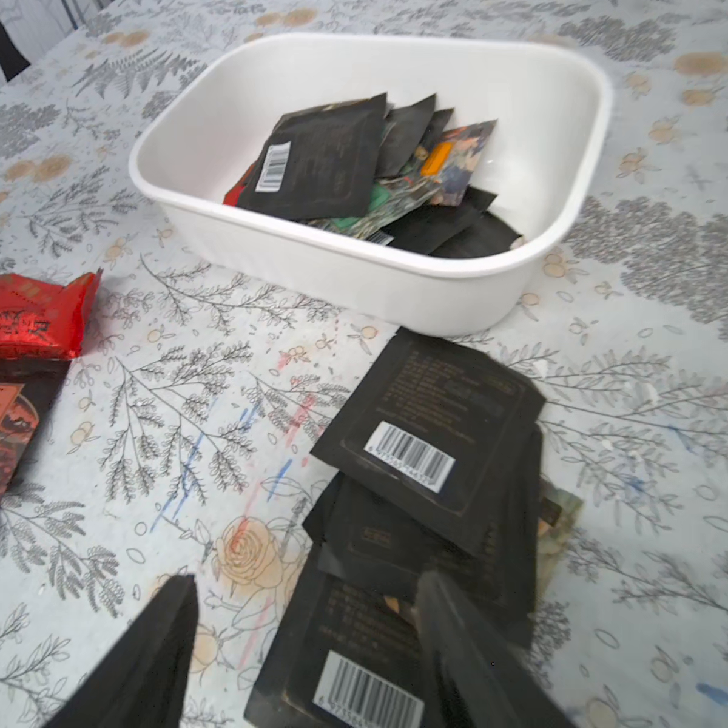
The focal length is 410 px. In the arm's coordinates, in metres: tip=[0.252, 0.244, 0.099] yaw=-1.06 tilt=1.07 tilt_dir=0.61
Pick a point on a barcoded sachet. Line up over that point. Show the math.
Barcoded sachet: pixel (349, 668)
Going straight down, the gripper lands at: (346, 623)
Offset right in the image ≈ 0.001 m
Offset up in the image ≈ -0.013 m
Image right, in the arm's axes = (cos(yaw), sin(yaw)) = (cos(-1.06), sin(-1.06)) = (0.489, -0.872)
Image up, in the arm's axes = (-sin(yaw), cos(yaw)) = (0.872, 0.489)
Move = offset right * image right + offset up * image up = 0.001 * (0.489, -0.872) + (-0.013) * (0.872, 0.489) = (-0.011, -0.007) m
New position = tip + move = (0.252, 0.244) + (-0.011, -0.007) = (0.241, 0.237) m
Distance to move = sqrt((-0.011)^2 + (-0.007)^2) = 0.013 m
Lined up already (within 0.02 m)? 0.013 < 0.02, so yes
